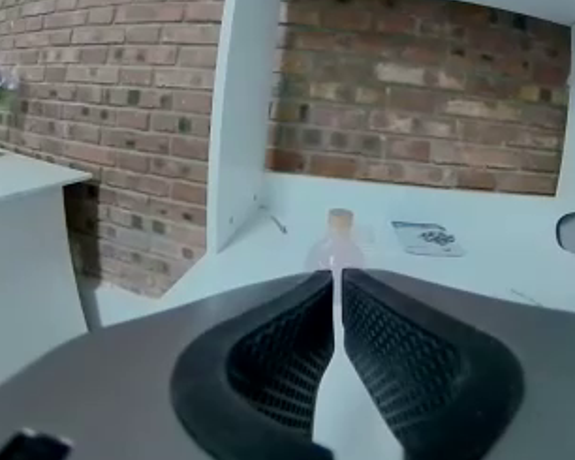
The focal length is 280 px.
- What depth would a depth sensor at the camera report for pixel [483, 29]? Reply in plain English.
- The camera is 45.0 cm from pixel [483, 29].
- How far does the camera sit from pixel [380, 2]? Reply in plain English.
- The camera is 47.6 cm from pixel [380, 2].
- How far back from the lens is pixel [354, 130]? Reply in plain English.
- It's 61.0 cm away.
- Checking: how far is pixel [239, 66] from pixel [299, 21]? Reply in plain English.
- Around 30.9 cm, point to point.
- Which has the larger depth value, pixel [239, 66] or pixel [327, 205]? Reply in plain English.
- Pixel [327, 205] is the farther one.
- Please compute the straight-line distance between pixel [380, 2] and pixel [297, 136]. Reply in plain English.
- That's roughly 37.8 cm.
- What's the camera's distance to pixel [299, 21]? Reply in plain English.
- The camera is 53.0 cm from pixel [299, 21].
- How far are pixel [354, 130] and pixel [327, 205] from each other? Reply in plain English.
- Roughly 18.8 cm in a straight line.
